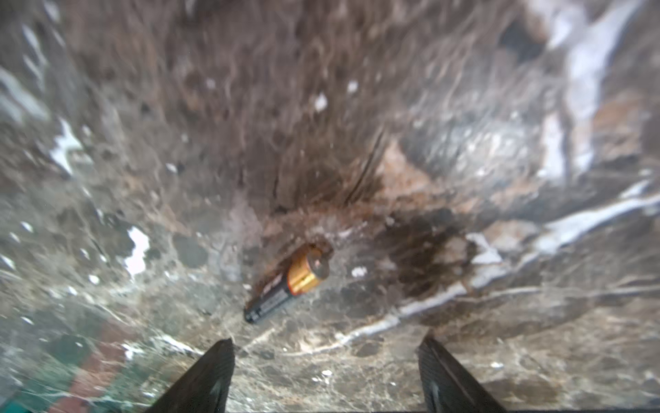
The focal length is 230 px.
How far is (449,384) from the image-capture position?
7.0cm

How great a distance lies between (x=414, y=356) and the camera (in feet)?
0.332

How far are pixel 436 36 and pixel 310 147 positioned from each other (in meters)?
0.035

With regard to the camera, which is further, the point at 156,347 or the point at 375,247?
the point at 156,347

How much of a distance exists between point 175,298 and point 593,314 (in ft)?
0.540

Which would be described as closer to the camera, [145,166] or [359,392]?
[145,166]

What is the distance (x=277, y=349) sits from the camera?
120 mm

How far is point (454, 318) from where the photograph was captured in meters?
0.085

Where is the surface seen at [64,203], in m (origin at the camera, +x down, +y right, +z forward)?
(-0.004, -0.106, 0.093)

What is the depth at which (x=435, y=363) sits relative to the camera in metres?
0.078

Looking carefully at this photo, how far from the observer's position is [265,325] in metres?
0.110

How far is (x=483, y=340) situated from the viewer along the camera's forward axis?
8.8 centimetres

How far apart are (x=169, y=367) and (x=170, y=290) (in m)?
0.087

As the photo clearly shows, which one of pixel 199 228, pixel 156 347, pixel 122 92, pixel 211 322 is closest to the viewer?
pixel 122 92

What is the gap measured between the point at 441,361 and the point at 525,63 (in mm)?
78

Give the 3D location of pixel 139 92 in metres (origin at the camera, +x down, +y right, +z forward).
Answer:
(-0.031, -0.052, 0.064)

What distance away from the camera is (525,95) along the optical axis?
4.8 cm

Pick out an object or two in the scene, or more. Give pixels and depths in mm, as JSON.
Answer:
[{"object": "battery", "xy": [285, 286], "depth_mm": 81}]
